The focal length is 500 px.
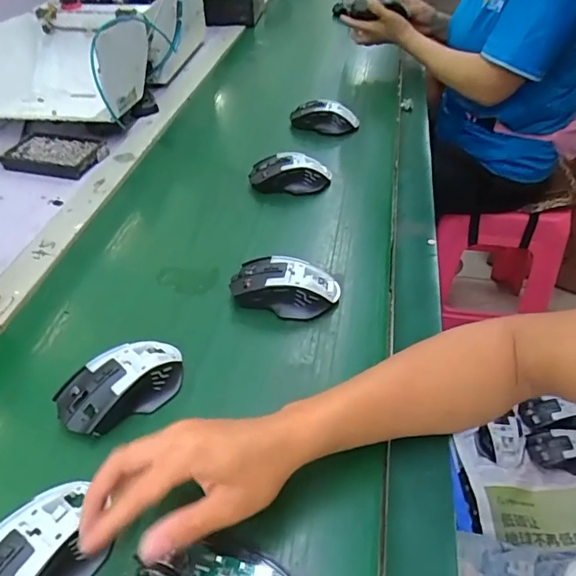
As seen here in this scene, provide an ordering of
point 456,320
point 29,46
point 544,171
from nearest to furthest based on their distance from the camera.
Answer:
1. point 29,46
2. point 544,171
3. point 456,320

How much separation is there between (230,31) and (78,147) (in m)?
0.70

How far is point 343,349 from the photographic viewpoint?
1.674ft

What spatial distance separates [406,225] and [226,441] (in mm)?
397

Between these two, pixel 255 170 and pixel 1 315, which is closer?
pixel 1 315

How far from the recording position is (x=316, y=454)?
14.21 inches

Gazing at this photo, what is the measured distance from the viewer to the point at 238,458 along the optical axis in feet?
1.08

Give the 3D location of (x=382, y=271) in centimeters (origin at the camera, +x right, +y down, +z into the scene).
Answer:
(11.2, -2.0, 58.6)

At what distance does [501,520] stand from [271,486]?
542 mm

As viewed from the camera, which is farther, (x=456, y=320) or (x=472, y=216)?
(x=456, y=320)

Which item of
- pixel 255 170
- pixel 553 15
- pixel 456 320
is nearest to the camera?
pixel 255 170

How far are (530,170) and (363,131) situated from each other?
43.1 centimetres

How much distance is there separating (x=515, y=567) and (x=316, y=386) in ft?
0.87

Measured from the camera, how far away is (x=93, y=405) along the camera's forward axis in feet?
1.40

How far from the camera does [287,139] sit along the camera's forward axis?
34.61 inches

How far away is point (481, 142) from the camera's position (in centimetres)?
103.7

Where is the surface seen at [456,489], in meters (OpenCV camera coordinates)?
(0.262, 0.314, 0.774)

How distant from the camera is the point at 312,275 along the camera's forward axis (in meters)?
0.53

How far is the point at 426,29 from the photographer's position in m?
1.09

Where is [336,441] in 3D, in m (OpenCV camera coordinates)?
(0.036, 0.113, 0.367)

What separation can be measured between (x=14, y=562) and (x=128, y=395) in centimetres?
14.7

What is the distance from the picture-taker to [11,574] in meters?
0.32

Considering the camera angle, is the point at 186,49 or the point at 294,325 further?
the point at 186,49
